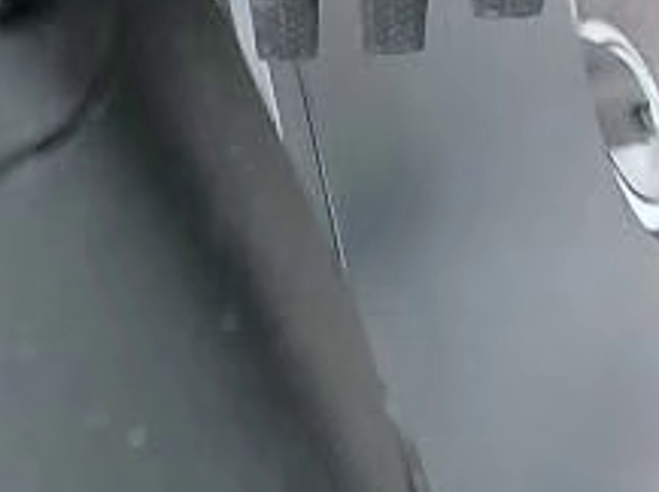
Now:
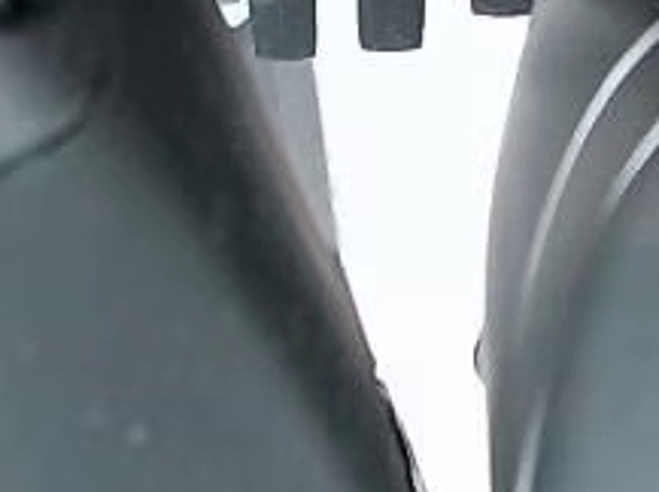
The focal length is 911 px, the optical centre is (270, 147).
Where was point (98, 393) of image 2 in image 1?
moved
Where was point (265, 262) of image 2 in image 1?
on the gripper
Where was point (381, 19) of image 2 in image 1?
on the gripper
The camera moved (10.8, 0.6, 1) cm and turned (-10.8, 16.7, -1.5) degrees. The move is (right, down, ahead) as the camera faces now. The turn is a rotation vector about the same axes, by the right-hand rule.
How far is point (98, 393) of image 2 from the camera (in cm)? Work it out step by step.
Same point in image 1: it moved, so can't triangulate
Estimated depth ≈ 7.1 cm
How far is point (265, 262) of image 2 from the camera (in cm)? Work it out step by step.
Same point in image 1: it moves with the camera, so can't triangulate
Estimated depth ≈ 7.6 cm
